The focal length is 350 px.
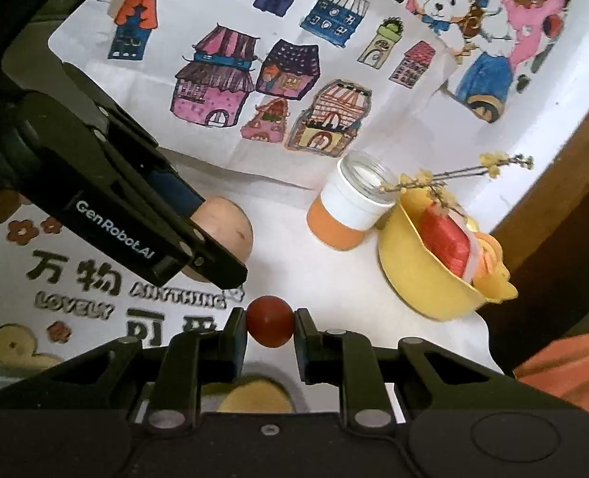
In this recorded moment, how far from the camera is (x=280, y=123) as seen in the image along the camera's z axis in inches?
14.64

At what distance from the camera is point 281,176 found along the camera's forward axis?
436mm

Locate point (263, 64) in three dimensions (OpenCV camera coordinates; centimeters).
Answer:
(-2.9, -17.2, 31.6)

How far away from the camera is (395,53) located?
344mm

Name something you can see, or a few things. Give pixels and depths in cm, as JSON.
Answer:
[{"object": "yellowish fruit", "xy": [254, 399], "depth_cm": 21.5}, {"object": "yellow bowl", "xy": [427, 284], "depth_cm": 39.1}, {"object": "small red cherry tomato", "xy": [271, 326], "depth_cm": 14.1}, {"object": "red container", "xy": [444, 238], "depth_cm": 40.2}, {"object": "wall", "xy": [266, 74], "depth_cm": 32.5}]

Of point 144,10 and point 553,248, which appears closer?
point 144,10

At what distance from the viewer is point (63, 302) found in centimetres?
23.3

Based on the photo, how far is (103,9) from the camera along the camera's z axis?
24.5cm

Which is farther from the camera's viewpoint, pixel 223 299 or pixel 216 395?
pixel 223 299

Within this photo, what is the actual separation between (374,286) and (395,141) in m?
0.189

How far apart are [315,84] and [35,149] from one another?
12.63 inches

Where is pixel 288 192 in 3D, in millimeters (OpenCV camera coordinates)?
(-8, -61, 460)

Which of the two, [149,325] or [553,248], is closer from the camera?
[149,325]

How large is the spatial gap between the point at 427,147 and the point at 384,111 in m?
0.098

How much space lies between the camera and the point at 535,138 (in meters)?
0.454

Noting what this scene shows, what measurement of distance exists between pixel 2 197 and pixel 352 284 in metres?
0.374

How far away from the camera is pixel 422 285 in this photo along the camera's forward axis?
0.397 metres

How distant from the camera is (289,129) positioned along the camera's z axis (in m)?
0.381
